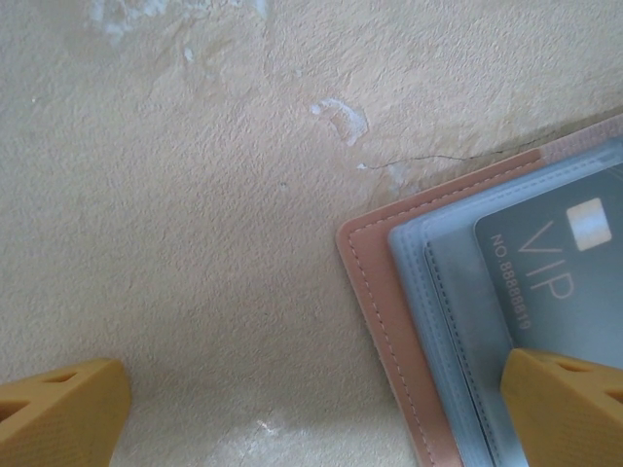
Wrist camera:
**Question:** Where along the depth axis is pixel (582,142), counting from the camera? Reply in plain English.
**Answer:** Roughly 0.104 m.

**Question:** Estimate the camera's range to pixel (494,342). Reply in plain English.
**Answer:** Somewhere near 0.093 m.

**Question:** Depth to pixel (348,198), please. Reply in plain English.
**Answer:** The depth is 0.099 m.

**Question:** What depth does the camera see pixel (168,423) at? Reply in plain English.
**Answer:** Somewhere near 0.098 m.

